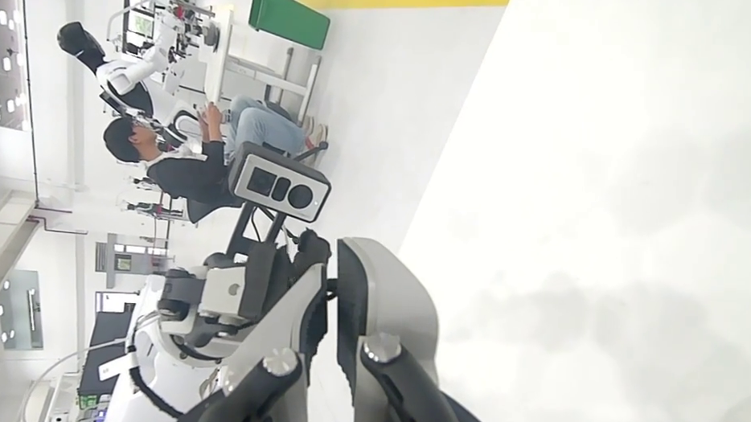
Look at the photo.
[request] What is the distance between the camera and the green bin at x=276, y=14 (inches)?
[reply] 84.5 inches.
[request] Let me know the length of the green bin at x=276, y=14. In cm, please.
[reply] 49.1 centimeters.
